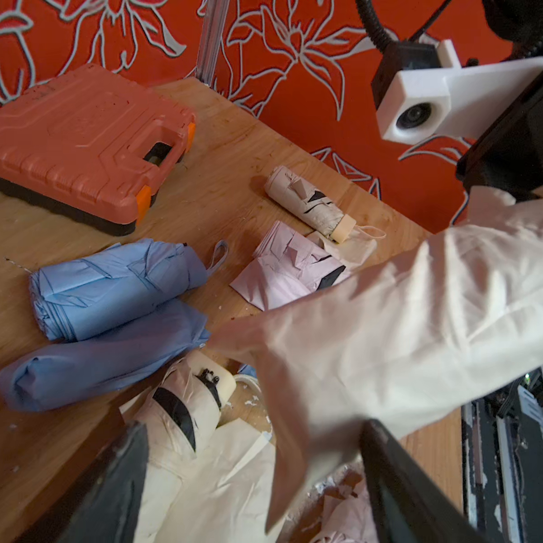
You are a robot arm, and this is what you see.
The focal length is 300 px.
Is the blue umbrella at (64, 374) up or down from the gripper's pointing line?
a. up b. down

b

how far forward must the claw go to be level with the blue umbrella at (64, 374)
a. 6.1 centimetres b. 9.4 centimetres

b

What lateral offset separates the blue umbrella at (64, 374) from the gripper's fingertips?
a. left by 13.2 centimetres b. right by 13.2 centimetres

a

